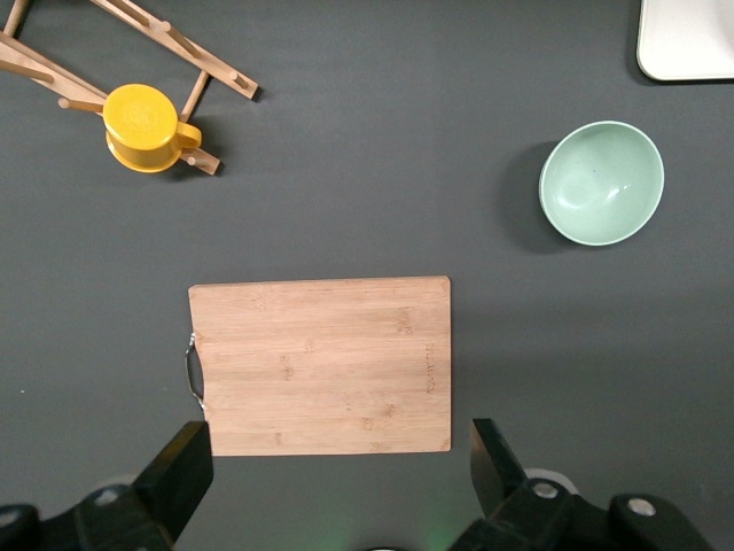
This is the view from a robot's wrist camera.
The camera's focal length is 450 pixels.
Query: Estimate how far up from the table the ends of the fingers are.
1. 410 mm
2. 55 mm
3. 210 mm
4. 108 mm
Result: 1
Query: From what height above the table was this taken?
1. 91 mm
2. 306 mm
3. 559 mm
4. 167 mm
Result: 3
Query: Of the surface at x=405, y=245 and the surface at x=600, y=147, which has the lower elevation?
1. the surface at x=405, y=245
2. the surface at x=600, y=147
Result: 1
